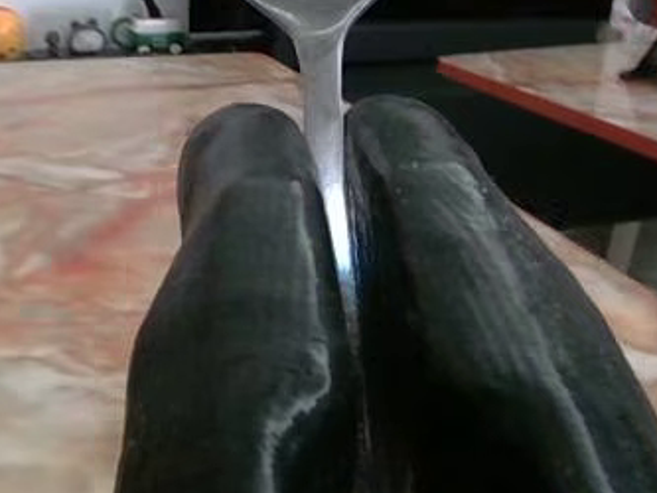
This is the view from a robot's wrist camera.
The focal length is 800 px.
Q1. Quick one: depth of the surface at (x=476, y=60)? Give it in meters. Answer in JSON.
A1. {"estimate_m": 0.995}

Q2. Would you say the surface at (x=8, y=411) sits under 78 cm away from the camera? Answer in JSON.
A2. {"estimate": true}

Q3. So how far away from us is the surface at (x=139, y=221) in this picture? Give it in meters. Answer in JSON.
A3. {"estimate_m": 0.499}

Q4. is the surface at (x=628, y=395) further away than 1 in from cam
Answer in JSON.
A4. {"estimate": true}

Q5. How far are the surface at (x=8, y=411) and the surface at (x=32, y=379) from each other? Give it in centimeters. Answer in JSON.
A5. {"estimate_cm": 2.3}

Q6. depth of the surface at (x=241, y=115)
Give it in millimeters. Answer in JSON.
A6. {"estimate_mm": 94}

